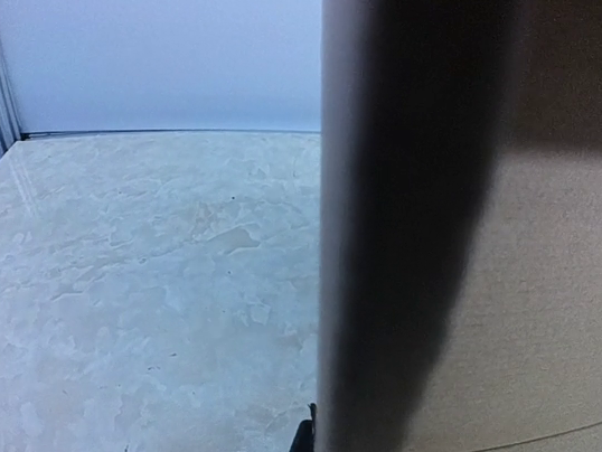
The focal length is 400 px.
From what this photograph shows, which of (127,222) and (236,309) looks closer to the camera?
(236,309)

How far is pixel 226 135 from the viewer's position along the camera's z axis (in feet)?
1.529

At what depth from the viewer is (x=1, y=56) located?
1.299 ft

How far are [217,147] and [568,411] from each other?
1.370 feet

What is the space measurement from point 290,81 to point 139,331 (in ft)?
1.154

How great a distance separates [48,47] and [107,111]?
0.125 metres

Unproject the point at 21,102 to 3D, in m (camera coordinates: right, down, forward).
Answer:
(-0.402, -0.179, 0.452)

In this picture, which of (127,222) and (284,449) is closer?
(284,449)

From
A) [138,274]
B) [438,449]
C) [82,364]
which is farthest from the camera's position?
[138,274]

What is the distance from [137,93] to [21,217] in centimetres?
22.3

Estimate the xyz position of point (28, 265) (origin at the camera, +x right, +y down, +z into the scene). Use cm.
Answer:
(-23.7, 3.2, 28.7)

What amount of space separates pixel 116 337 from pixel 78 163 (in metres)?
0.251

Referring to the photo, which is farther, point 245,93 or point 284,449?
point 245,93

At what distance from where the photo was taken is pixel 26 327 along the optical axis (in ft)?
0.795

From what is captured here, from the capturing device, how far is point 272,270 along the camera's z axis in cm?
30.9

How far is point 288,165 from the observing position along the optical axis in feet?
1.391

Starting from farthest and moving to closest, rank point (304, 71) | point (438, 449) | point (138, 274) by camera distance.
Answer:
point (304, 71) > point (138, 274) > point (438, 449)

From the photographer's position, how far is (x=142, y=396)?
21.9cm

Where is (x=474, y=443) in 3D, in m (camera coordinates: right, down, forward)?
(0.066, 0.083, 0.125)

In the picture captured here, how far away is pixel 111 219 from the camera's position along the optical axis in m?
0.338

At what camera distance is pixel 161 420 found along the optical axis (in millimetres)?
208

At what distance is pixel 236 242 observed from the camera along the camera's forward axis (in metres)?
0.330

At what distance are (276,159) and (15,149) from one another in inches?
14.10
